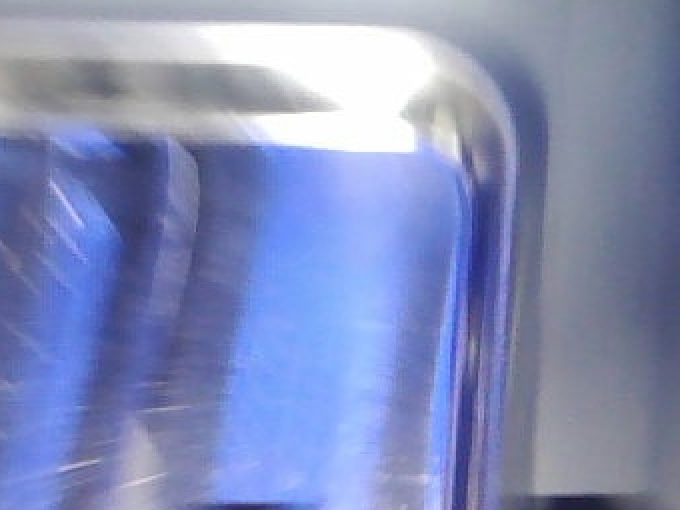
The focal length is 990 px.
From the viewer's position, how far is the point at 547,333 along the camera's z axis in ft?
0.71

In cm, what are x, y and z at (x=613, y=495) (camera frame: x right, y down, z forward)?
(6.0, 5.3, 21.4)

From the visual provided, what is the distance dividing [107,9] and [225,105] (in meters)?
0.04

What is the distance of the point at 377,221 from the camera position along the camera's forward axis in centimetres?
22.9

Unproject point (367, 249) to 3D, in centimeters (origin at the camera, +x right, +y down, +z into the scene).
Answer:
(0.6, -0.1, 22.8)

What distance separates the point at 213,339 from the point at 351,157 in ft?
0.17

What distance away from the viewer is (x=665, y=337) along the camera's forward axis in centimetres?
21.5

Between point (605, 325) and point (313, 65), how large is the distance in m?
0.09

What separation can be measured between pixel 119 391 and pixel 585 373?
0.10 m

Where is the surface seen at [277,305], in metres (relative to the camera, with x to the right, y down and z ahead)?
(-0.015, 0.012, 0.229)

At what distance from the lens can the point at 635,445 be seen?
0.21m

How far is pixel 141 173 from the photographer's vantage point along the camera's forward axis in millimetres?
234

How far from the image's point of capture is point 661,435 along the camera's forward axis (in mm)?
213

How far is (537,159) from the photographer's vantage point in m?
0.22

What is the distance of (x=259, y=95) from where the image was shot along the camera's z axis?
230 mm

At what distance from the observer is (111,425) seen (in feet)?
0.74

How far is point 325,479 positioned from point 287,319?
1.51 inches

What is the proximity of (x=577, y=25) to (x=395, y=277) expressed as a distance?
7.2 centimetres
